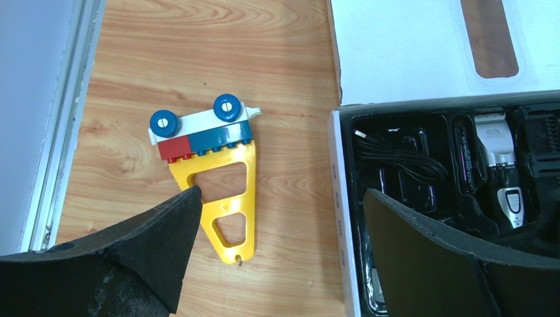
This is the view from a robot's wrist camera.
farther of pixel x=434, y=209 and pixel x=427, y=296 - pixel x=434, y=209
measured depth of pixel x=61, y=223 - 323 mm
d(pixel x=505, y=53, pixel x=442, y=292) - 315 mm
